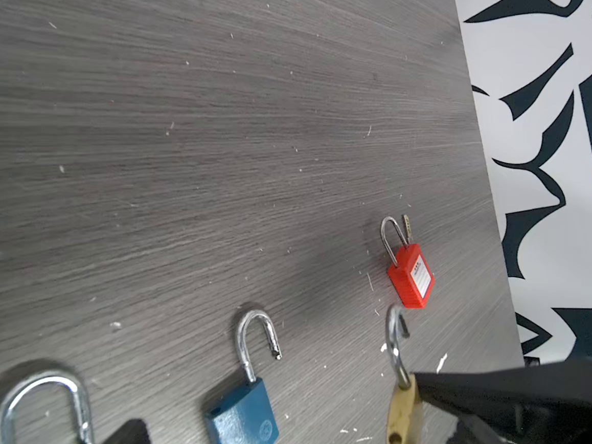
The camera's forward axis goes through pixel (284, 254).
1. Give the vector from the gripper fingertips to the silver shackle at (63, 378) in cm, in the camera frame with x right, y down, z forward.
[-9.9, 0.2, 5.1]
